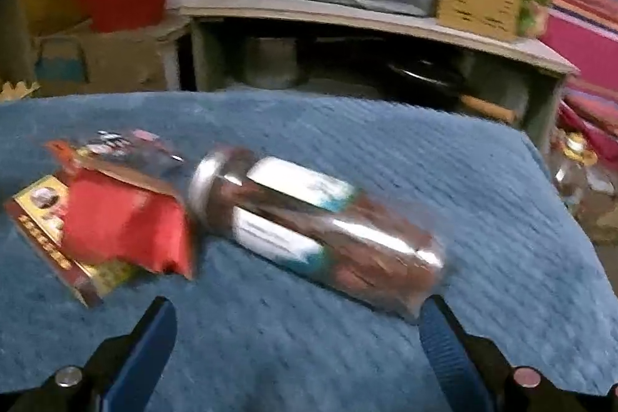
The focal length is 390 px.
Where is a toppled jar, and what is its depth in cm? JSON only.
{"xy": [317, 226], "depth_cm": 19.5}
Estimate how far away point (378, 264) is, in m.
0.185
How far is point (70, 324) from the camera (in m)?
0.182
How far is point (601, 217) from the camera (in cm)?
100.0
